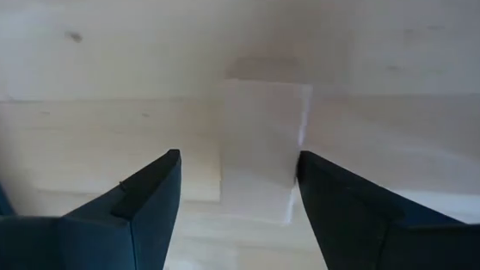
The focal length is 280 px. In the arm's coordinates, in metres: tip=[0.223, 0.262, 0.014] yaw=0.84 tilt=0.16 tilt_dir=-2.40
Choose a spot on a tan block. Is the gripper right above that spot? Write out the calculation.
Tan block: at (261, 146)
Going straight down, the gripper lands at: (238, 165)
Error right in the image ≈ 0.009 m
Error up in the image ≈ 0.009 m
Image right, in the arm's axes = (cos(yaw), sin(yaw)) = (cos(0.84), sin(0.84)) = (0.667, 0.745)
Image up, in the arm's axes = (-sin(yaw), cos(yaw)) = (-0.745, 0.667)
Move = error right * image right + error up * image up = 0.009 * (0.667, 0.745) + 0.009 * (-0.745, 0.667) = (-0.001, 0.013) m
Goal = tip + move = (0.223, 0.262) + (-0.001, 0.013) = (0.222, 0.275) m
Distance to move = sqrt((-0.001)^2 + 0.013^2) = 0.013 m
Lined up (within 0.02 m)? 0.013 < 0.02, so yes
